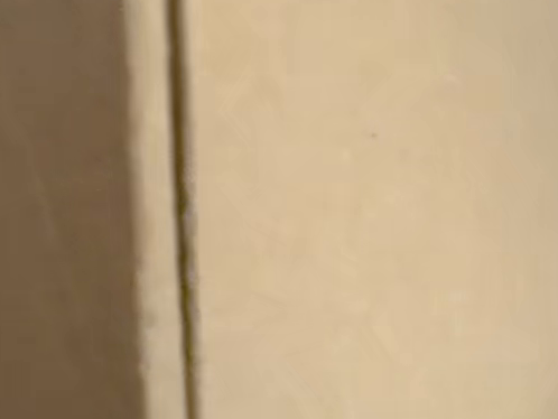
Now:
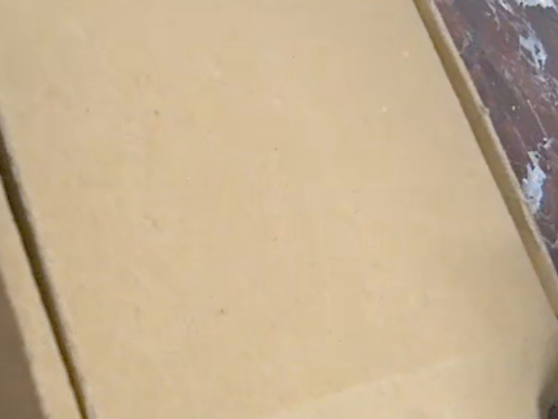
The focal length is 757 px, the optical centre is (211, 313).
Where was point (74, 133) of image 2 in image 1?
moved
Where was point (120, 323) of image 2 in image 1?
moved
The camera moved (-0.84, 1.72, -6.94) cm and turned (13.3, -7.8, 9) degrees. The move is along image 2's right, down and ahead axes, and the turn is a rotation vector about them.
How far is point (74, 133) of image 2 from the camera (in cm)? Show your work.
Match in image 1: it moved, so can't triangulate
Depth ≈ 12.9 cm
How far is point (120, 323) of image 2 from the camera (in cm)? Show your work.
Match in image 1: it moved, so can't triangulate
Depth ≈ 12.1 cm
